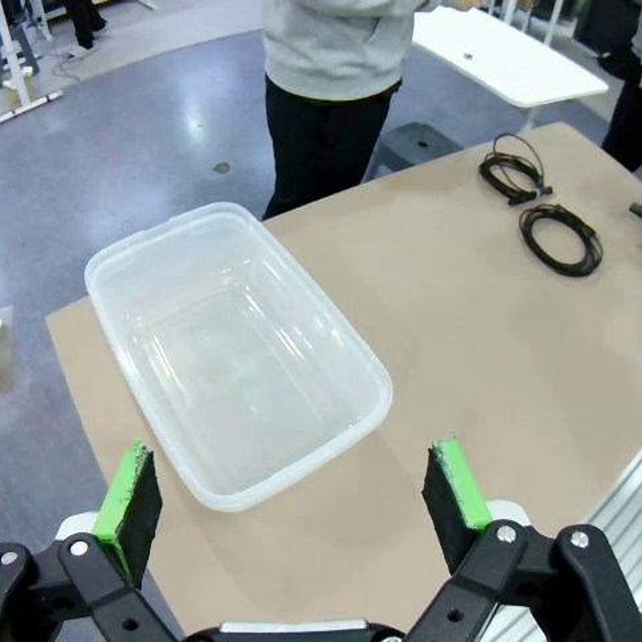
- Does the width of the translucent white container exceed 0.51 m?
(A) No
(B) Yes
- A
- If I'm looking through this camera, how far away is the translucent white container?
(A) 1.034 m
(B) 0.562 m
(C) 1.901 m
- B
